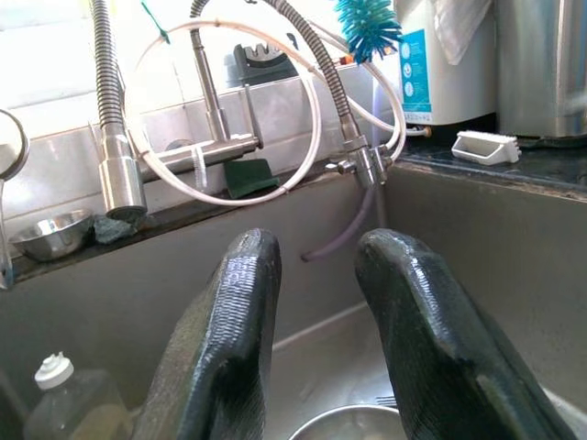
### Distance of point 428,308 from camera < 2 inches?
No

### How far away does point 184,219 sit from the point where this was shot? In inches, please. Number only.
17.0

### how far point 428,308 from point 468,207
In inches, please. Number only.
14.0

